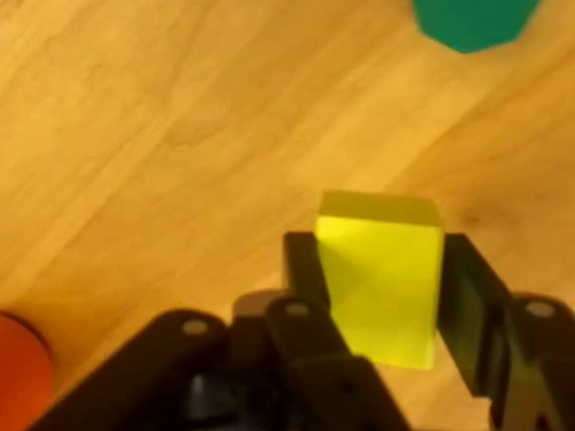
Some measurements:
straight-line distance the yellow rectangular block at x=382, y=295 to the point at x=232, y=19: 0.15m
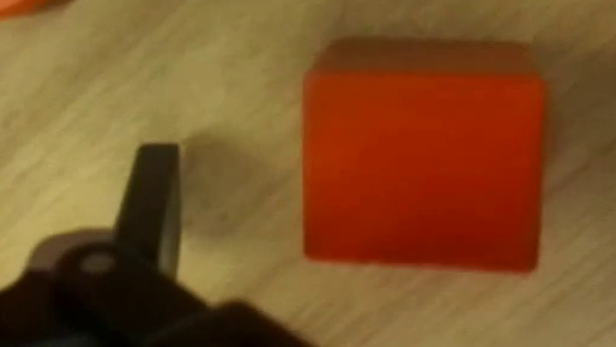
straight-line distance the red cube at x=423, y=169 to the point at x=198, y=202: 0.06m
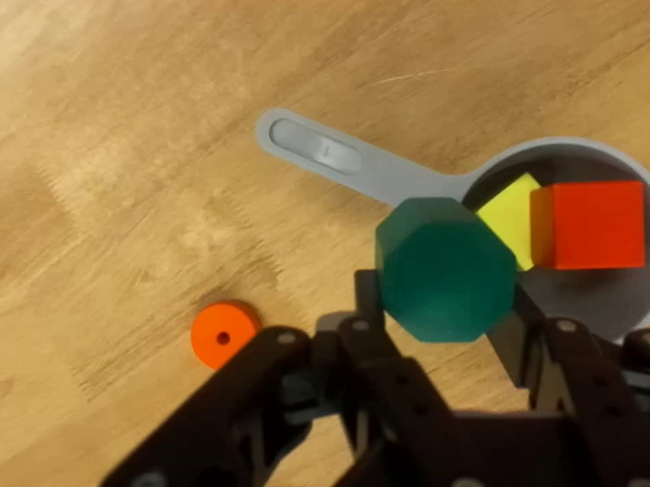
straight-line distance the red-orange cube at x=599, y=225 to the yellow block at x=511, y=216: 0.04m
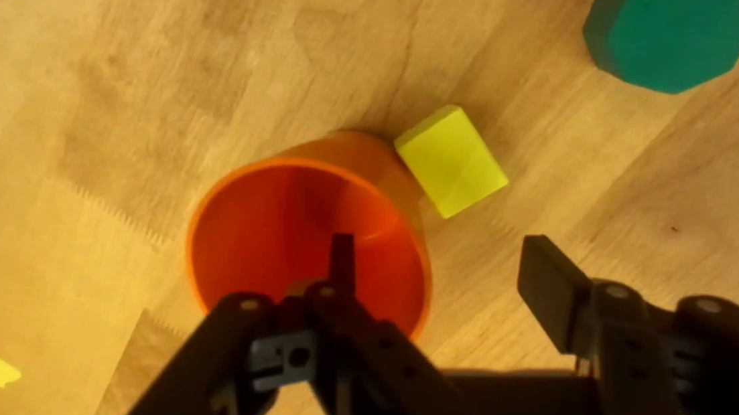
straight-line distance the point at x=561, y=198 to the yellow block at x=453, y=161: 0.06m
